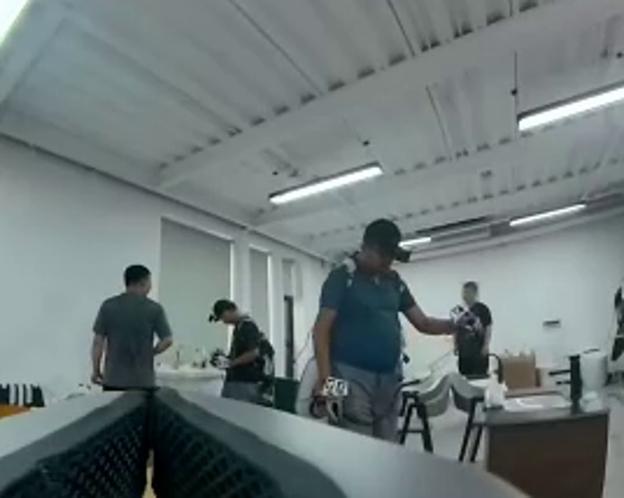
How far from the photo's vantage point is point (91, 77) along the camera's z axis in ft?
7.00

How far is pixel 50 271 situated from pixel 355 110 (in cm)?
311.9

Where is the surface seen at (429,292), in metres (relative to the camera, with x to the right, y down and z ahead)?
(1.955, 0.707, 6.316)

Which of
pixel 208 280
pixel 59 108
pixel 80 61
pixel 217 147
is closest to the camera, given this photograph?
pixel 80 61

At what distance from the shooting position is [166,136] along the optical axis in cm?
314.7

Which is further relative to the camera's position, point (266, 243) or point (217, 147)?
point (266, 243)

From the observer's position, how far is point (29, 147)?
2468 mm

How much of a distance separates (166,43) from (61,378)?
10.295 ft

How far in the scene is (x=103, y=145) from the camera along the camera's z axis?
305.0 cm

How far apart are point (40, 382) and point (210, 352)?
8.051 ft

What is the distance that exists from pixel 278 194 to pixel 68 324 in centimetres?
269.1

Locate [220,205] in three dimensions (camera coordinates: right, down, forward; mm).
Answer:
(-1220, -586, 4748)

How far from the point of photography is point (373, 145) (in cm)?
398.9

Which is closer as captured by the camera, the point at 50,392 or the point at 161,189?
the point at 50,392

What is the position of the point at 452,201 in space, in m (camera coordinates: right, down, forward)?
(2.257, -0.707, 5.985)

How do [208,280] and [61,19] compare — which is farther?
[208,280]

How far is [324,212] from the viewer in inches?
216.52

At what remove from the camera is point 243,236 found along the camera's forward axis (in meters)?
5.41

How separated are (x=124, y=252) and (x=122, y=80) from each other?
76.30 inches

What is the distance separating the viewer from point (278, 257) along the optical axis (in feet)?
20.48

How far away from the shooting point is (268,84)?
2.74 metres

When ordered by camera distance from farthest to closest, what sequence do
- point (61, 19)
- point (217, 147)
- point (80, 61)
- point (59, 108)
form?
point (217, 147) → point (59, 108) → point (80, 61) → point (61, 19)

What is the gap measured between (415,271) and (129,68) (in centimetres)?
560.0
